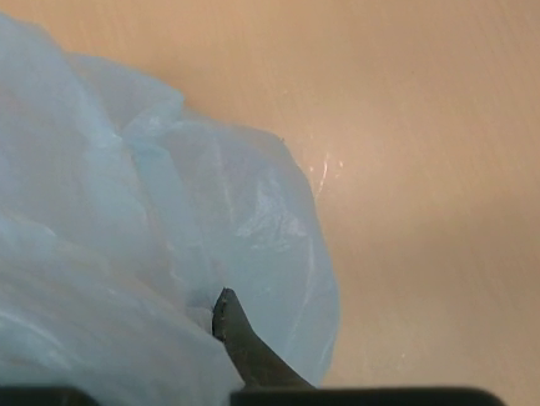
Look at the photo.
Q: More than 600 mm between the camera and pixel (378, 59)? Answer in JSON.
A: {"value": false}
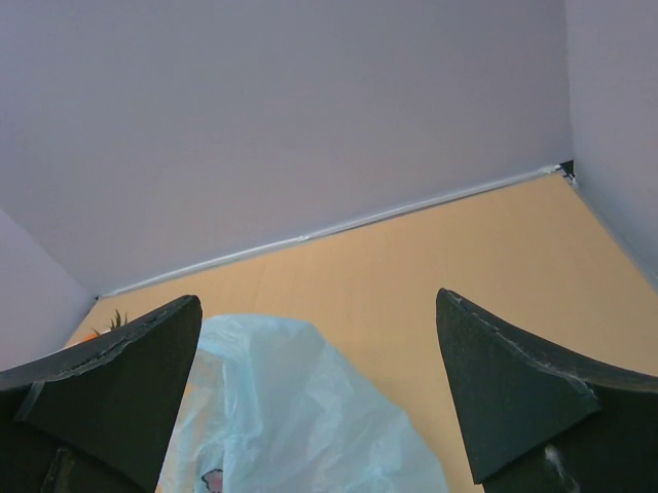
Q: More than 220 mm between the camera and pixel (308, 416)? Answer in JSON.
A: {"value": true}
